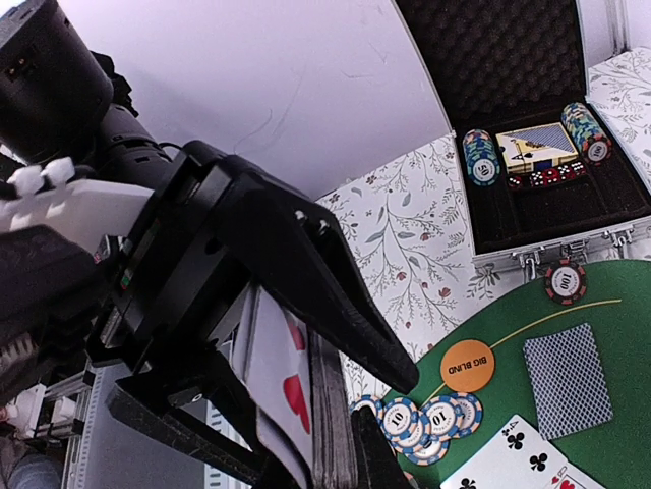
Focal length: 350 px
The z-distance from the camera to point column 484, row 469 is 209 mm.
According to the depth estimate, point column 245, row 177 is 91 mm from the camera.
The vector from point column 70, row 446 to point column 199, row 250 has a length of 743 mm.
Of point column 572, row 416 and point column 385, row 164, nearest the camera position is point column 572, row 416.
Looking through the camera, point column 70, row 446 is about 484 mm away.
